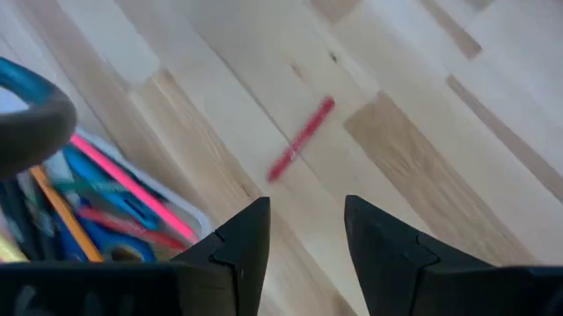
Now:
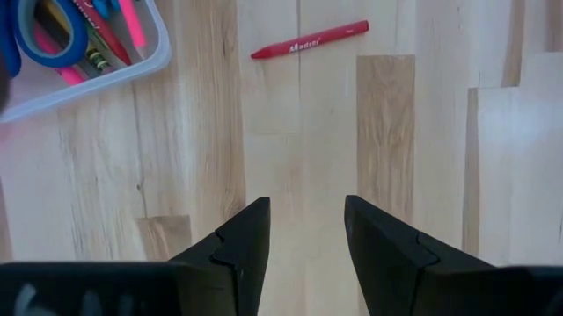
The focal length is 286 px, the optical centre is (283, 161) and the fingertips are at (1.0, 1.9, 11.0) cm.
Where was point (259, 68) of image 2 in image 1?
[280, 185]
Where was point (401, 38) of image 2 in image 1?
[364, 88]
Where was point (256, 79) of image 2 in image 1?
[283, 194]
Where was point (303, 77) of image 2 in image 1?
[315, 168]
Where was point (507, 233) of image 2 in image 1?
out of view
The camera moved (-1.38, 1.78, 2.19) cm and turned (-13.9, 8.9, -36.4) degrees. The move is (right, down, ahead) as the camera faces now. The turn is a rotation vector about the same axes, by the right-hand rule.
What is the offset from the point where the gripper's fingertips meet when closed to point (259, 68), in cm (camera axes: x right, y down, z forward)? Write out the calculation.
Same point in image 1: (280, 185)
Lens distortion: small
Without the rotation = (280, 185) rotated by (13.9, -8.9, 36.4) degrees = (245, 99)
Parallax in y = 99 - 68 = 31 px
Pixels from centre = 99 - 161 = -62 px
Depth = (focal length * move down - pixels from centre * move ahead) / parallax = (286 * 1.78 - (-62) * 2.19) / 31 = (509.08 - (-135.78)) / 31 = 644.86 / 31 = 20.8 cm
Right of the camera = (x - centre x) * depth / focal length = (259 - 283) * 20.8 / 286 = -1.7 cm
Down from the camera = (y - centre y) * depth / focal length = (68 - 161) * 20.8 / 286 = -6.8 cm
Offset = (right, down, depth) - fingertips = (-1.7, -6.8, 20.8) - (1.0, 1.9, 11.0) = (-2.7, -8.7, 9.8) cm
Between the fingers? no
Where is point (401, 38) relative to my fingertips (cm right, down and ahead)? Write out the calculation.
Same point in image 1: (364, 88)
Lens distortion: small
Without the rotation = (364, 88) rotated by (13.9, -8.9, 36.4) degrees = (374, 71)
Parallax in y = 71 - 38 = 33 px
Pixels from centre = 71 - 161 = -90 px
Depth = (focal length * move down - pixels from centre * move ahead) / parallax = (286 * 1.78 - (-90) * 2.19) / 33 = (509.08 - (-197.1)) / 33 = 706.18 / 33 = 21.4 cm
Right of the camera = (x - centre x) * depth / focal length = (401 - 283) * 21.4 / 286 = 8.8 cm
Down from the camera = (y - centre y) * depth / focal length = (38 - 161) * 21.4 / 286 = -9.2 cm
Offset = (right, down, depth) - fingertips = (8.8, -9.2, 21.4) - (1.0, 1.9, 11.0) = (7.8, -11.1, 10.4) cm
Between the fingers? no
